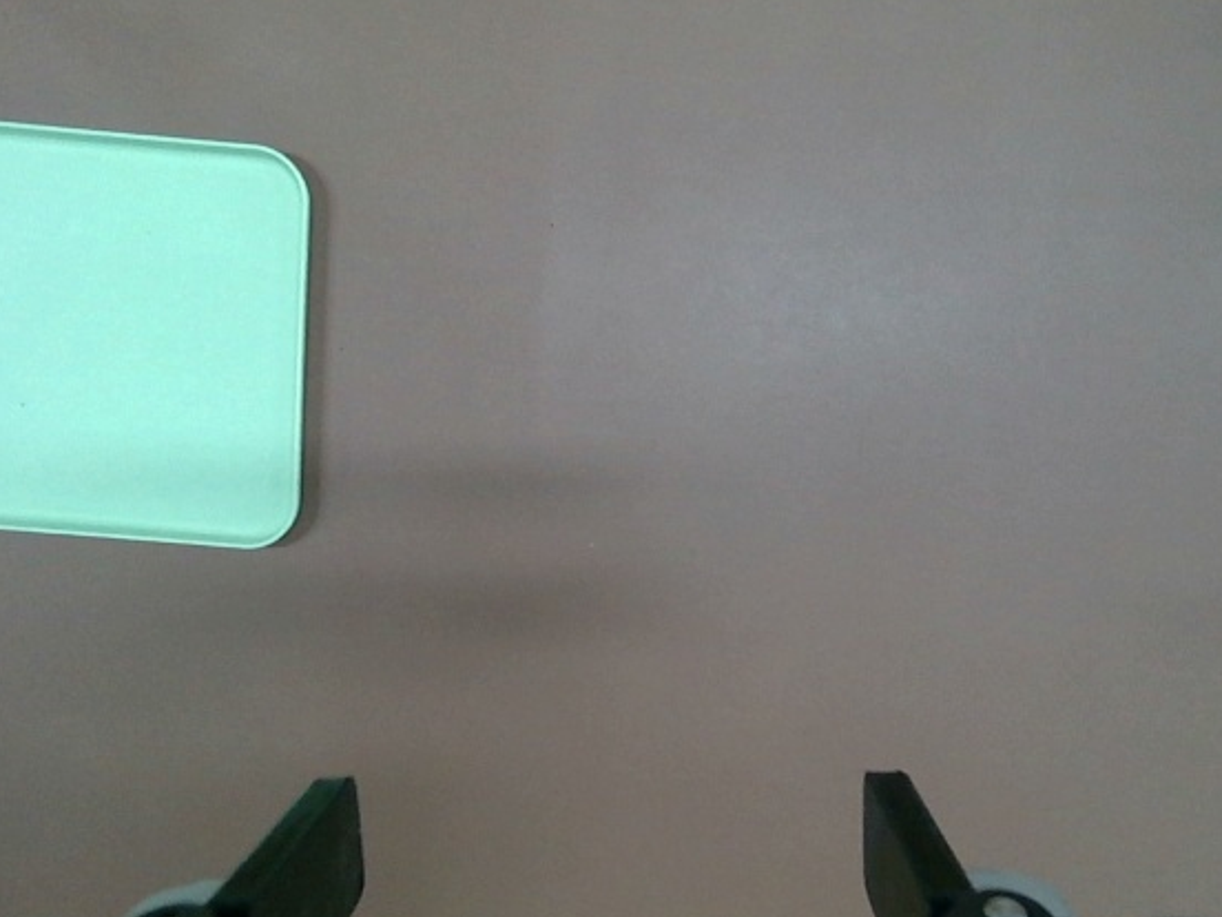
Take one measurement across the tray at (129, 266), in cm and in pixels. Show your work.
Physical size ≈ 26.8 cm
Edges: (120, 538), (133, 135)
Apparent size = sqrt((133 - 120)^2 + (538 - 135)^2) = 403 px
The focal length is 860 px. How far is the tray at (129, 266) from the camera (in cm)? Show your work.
Distance from the camera = focal length * physical size / apparent size = 860 * 26.8 / 403 = 57.2 cm
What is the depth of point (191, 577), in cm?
59.3
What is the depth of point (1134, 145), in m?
0.563
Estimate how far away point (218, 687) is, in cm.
60.3
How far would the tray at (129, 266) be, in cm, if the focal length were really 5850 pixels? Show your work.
Distance from the camera = focal length * physical size / apparent size = 5850 * 26.8 / 403 = 389.0 cm
